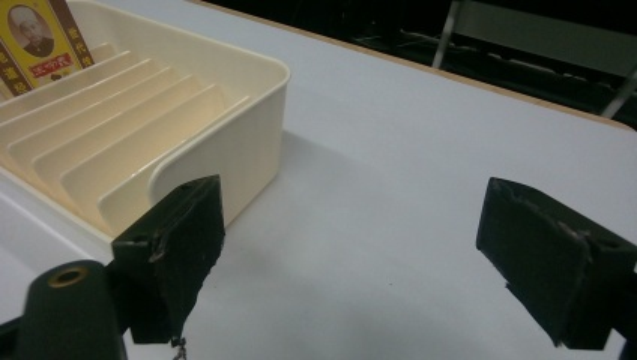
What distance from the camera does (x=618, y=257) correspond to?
0.192 ft

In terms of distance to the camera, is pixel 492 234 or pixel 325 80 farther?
pixel 325 80

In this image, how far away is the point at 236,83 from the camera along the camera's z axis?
0.242 meters

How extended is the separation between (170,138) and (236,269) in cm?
10.0

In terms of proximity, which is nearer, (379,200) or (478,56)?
(379,200)

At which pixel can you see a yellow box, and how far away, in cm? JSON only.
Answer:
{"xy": [41, 41], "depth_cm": 22.0}

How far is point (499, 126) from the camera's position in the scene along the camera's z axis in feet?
1.114

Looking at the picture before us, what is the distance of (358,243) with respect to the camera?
23.0 centimetres

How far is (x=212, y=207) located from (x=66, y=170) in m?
0.159

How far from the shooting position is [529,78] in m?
1.760

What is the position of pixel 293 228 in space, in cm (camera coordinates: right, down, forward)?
(-1.8, 3.6, 23.7)

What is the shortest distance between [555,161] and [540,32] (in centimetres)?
138.9

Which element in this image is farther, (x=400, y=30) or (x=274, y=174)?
(x=400, y=30)

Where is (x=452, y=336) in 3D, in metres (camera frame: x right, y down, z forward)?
(0.079, 0.092, 0.189)

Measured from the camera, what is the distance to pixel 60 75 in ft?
0.783

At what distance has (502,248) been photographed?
0.083 m

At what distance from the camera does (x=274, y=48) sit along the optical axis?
442mm

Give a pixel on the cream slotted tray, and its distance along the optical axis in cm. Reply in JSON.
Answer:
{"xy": [226, 96], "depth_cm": 25.2}

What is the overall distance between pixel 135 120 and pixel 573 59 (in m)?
1.679
